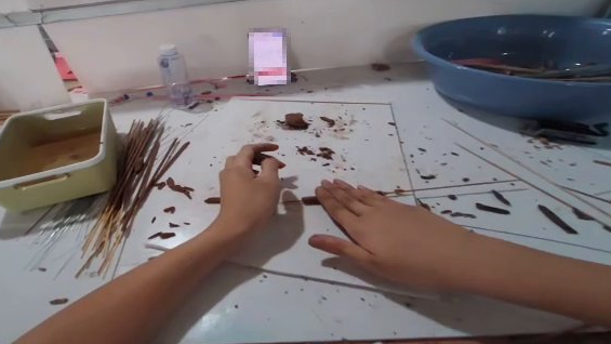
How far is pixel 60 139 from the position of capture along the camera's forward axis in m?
0.567

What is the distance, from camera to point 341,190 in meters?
0.472

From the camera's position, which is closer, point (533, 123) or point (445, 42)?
point (533, 123)

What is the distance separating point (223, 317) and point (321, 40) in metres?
0.725

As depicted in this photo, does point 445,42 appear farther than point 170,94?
Yes

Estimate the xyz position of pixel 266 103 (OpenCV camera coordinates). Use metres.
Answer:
(-0.080, -0.191, 0.699)

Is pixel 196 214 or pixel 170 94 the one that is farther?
pixel 170 94

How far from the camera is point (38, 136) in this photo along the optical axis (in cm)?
55.4

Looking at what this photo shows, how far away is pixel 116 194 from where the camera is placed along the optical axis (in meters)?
0.481

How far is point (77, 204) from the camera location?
469 millimetres

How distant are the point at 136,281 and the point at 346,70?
0.739 metres

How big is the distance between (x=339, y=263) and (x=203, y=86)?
2.020 feet

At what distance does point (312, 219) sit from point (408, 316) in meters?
0.142

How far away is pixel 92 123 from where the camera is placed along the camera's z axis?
0.588 meters

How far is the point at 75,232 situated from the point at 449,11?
91.0cm

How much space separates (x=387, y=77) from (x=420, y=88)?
0.087 m

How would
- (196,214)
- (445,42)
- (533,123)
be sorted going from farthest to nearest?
(445,42) > (533,123) > (196,214)

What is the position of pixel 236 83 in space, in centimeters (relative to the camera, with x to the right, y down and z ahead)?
(-16.5, -28.8, 78.9)

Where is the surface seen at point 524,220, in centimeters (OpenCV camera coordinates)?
(24.3, 6.3, 49.5)

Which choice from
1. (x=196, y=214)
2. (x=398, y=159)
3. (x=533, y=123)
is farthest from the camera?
(x=533, y=123)

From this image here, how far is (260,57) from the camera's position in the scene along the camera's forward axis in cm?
70.4

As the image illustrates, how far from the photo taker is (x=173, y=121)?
65.2cm

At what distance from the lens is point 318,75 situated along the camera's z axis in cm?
81.3
